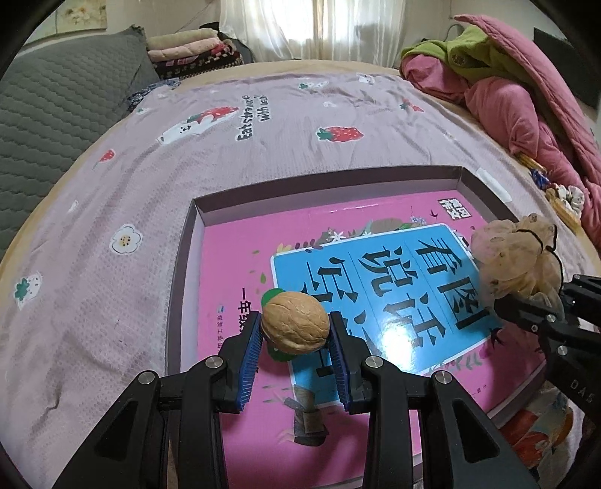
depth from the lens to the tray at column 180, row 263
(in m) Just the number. 0.149
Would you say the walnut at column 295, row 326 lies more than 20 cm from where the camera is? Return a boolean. false
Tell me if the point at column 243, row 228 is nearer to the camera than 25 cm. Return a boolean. true
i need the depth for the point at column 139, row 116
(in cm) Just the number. 45.3
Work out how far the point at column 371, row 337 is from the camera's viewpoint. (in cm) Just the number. 13.2
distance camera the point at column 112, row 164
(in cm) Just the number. 30.0
